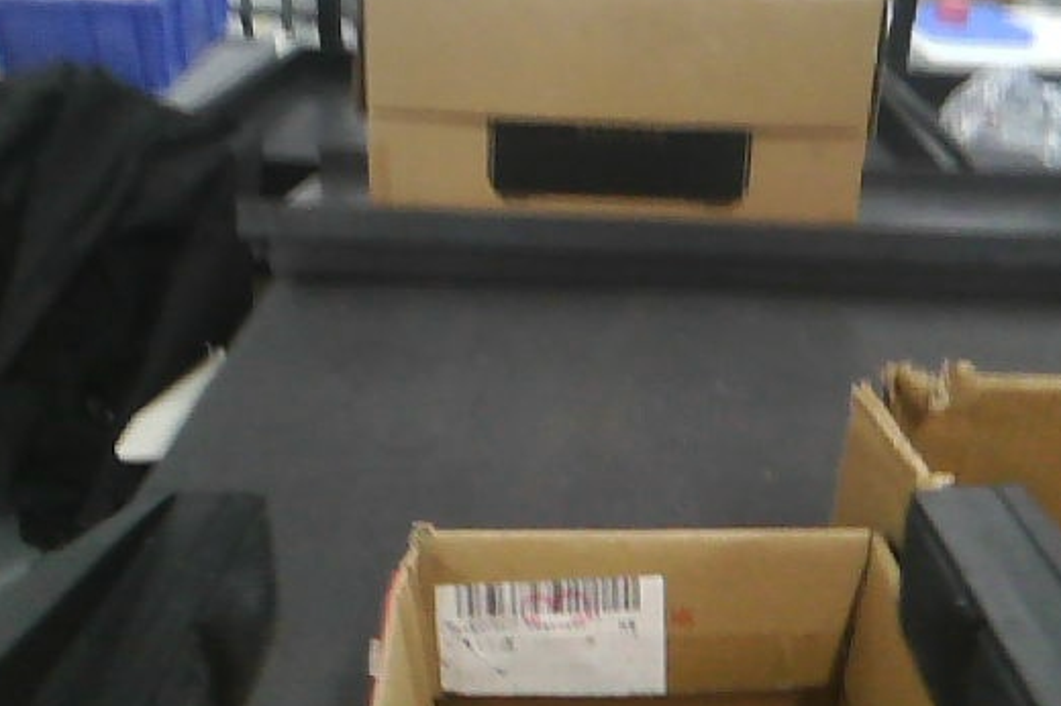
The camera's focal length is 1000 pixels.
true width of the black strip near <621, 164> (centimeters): 6
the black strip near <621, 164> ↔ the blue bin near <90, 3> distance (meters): 0.86
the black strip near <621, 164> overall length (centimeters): 24
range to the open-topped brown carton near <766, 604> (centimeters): 44
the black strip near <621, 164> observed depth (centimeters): 92
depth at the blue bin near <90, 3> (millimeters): 1363
